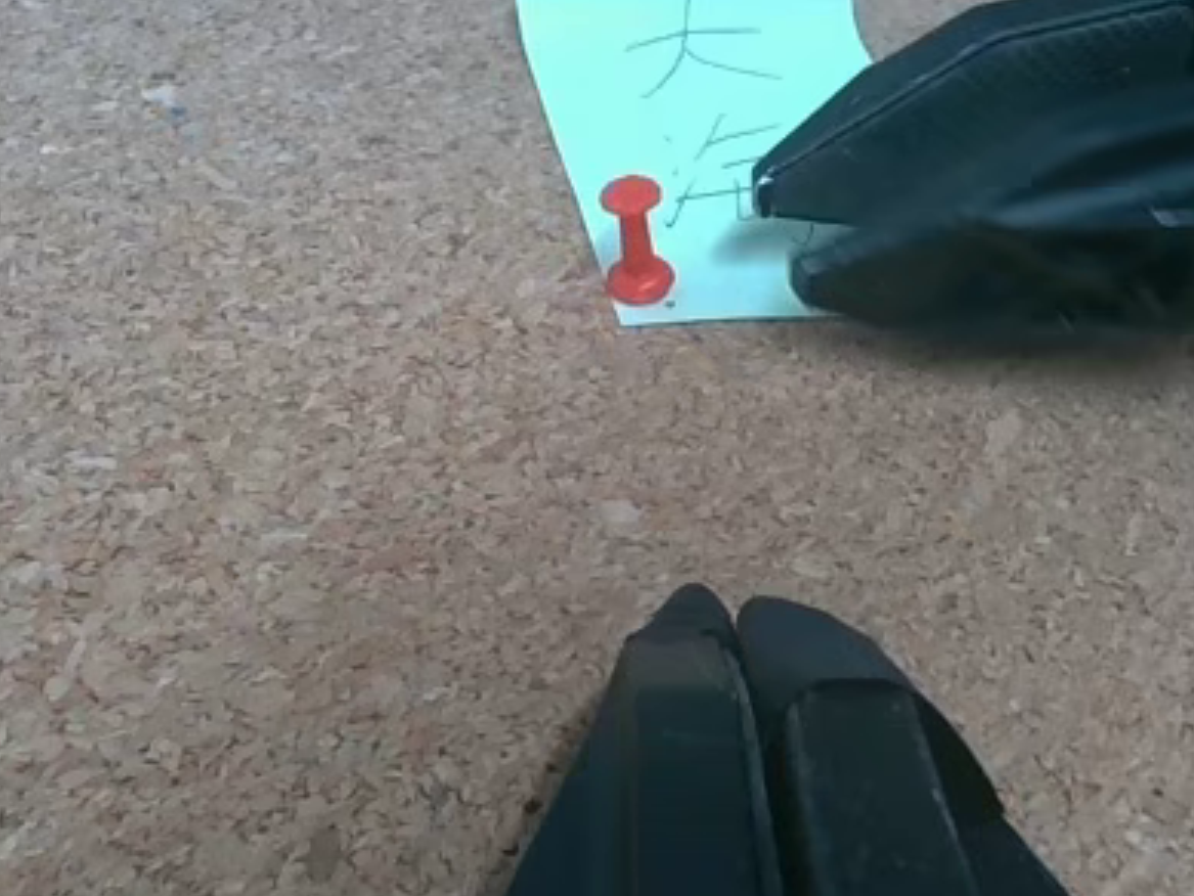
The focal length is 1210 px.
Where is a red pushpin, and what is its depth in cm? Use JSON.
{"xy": [643, 277], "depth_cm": 13.9}
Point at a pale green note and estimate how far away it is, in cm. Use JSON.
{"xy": [682, 41], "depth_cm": 17.6}
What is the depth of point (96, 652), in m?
0.098
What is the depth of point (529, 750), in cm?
9.9
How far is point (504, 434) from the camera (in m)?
0.121
